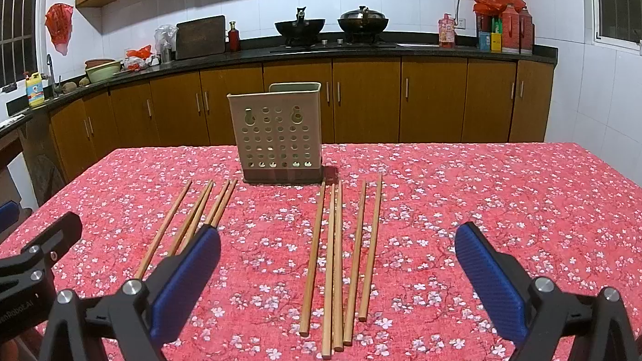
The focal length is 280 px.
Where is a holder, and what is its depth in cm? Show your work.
Location: (275, 139)
Opposite edges: (235, 138), (321, 131)
Size in the image = √((321 - 235)² + (138 - 131)²) = 86 px
Physical size ≈ 13.2 cm
Depth = focal length × physical size / size in the image = 280 × 13.2 / 86 = 43.0 cm
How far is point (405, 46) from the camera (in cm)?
163.2
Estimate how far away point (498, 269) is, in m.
0.078
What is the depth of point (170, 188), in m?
0.417
